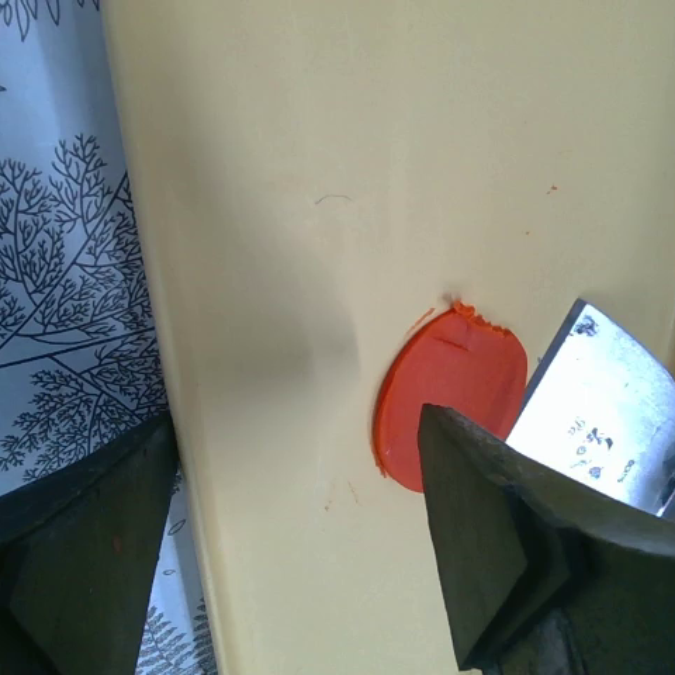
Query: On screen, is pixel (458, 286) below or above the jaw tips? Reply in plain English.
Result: Pixel (458, 286) appears above the jaw tips in the shot.
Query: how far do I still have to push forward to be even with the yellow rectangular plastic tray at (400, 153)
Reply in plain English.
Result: About 0.05 m along the axis.
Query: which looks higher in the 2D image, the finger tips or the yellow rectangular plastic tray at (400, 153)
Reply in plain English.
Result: The yellow rectangular plastic tray at (400, 153) is higher in the 2D image.
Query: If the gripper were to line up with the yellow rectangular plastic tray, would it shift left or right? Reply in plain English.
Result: Right, judging by the image.
